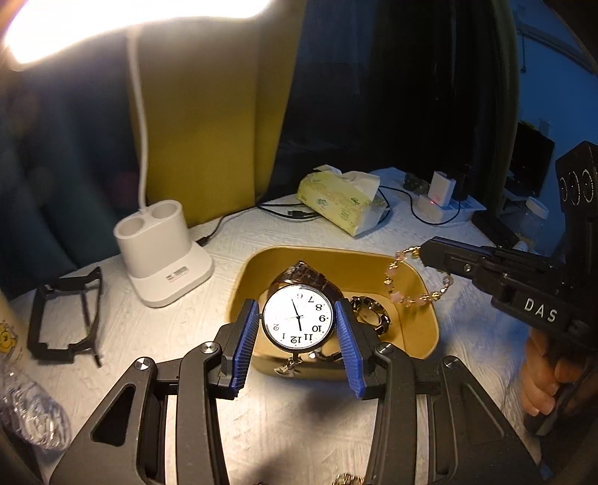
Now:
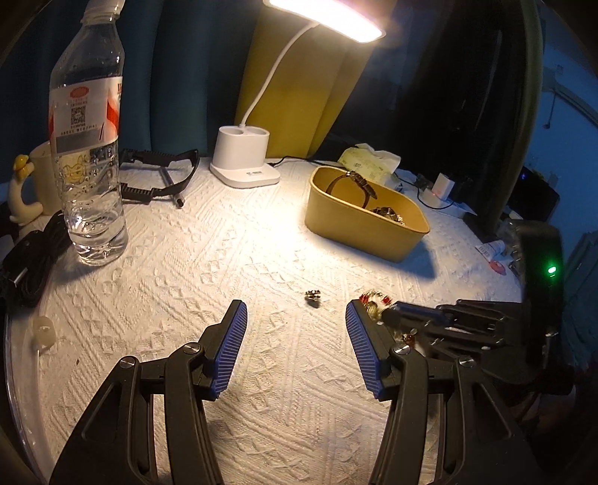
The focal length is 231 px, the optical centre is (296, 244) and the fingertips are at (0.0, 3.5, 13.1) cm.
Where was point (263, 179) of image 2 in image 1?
[187, 284]
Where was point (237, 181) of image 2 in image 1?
[154, 301]
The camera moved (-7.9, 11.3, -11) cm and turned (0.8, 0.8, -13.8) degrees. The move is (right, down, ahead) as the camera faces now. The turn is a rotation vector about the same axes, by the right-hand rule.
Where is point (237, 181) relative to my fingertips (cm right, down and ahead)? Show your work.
In image 1: (154, 301)
Lens distortion: too large to triangulate
Depth by eye ≈ 31.1 cm
Right of the camera ≈ -8.3 cm
Down from the camera ≈ -8.9 cm
From the fingertips = (right, down, depth) - fingertips = (-8.3, -8.9, 31.1) - (0.0, 3.5, 13.1) = (-8.3, -12.4, 18.0) cm
Is that point where the fingertips would close? no
